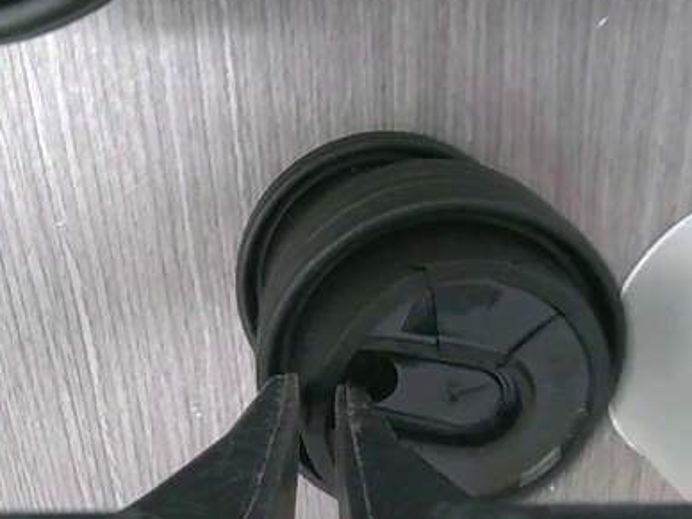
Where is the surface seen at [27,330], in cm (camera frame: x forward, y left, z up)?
(20.8, 9.7, -2.2)

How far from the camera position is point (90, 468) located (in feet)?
0.735

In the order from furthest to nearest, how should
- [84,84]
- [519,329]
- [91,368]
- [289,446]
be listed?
1. [91,368]
2. [84,84]
3. [519,329]
4. [289,446]

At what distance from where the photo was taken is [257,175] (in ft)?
0.666

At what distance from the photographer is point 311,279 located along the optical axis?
0.150 meters

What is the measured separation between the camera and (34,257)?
0.202 meters

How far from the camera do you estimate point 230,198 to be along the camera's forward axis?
204mm

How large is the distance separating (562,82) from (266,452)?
0.151 m

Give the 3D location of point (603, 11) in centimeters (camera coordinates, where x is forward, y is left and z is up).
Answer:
(20.1, -7.1, 6.8)

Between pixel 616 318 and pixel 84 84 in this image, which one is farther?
pixel 84 84

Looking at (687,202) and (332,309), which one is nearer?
(332,309)

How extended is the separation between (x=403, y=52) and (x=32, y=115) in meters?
0.103

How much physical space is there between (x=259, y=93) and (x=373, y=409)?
0.108 m

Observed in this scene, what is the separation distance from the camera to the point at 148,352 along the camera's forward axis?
8.46 inches

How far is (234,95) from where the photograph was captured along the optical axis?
0.196 m

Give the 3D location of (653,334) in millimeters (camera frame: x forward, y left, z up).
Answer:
(208, -91, -22)

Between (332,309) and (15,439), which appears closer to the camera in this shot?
(332,309)

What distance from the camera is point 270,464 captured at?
9.4 centimetres

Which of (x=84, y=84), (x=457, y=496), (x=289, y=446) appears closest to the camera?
(x=457, y=496)

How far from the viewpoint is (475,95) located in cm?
20.3

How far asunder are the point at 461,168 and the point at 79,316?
12.3cm

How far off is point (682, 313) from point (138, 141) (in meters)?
0.161
